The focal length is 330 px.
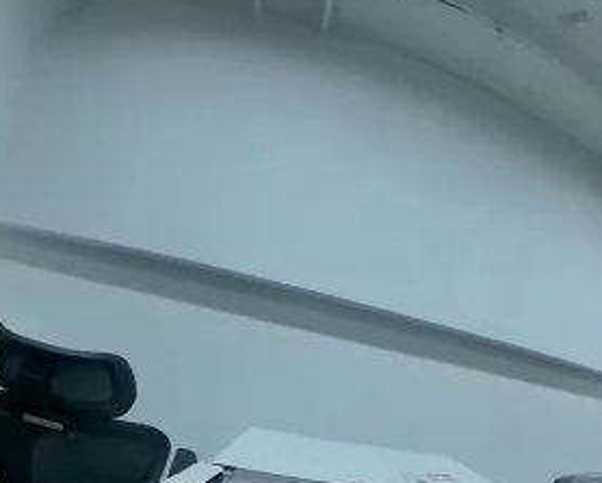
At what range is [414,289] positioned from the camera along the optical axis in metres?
1.415

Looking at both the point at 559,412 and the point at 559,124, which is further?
the point at 559,124

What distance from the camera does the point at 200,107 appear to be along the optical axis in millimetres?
1703

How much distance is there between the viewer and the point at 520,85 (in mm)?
1812

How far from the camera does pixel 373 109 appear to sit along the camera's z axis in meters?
1.775

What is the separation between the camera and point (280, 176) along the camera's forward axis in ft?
5.186

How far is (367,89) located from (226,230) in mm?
1084

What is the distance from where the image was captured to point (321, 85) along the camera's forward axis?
1805mm

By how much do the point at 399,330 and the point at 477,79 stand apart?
1.684 metres

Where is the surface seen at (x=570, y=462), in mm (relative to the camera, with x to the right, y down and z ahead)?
(1592, 1247, 1203)

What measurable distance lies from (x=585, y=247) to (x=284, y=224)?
1812mm

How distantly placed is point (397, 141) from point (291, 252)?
2.694ft

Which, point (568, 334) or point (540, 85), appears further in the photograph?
point (540, 85)

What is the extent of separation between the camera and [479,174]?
1.691 metres

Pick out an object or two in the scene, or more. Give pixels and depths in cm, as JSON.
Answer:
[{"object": "microwave", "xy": [349, 477], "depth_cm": 34.1}]

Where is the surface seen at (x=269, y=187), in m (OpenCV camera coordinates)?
(-0.141, -0.243, 1.557)

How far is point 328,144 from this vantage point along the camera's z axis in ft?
5.466
